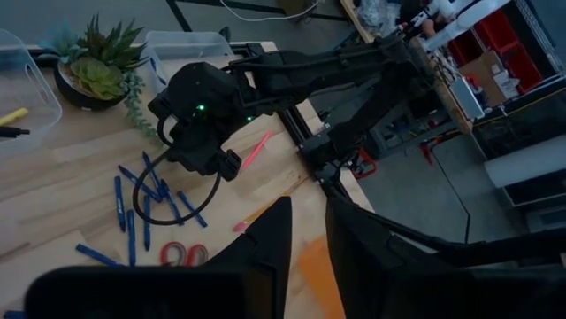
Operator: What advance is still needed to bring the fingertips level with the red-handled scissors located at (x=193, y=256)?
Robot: 0.30m in the pointing direction.
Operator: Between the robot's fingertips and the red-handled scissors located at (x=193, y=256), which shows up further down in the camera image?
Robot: The red-handled scissors located at (x=193, y=256) is further down in the camera image.
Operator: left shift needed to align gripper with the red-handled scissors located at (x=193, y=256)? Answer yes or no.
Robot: yes
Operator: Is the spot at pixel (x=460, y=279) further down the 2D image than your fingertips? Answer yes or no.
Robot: Yes.
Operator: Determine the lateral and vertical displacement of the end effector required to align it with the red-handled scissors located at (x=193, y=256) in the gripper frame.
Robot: The gripper should go 0.17m to the left and 0.26m down.
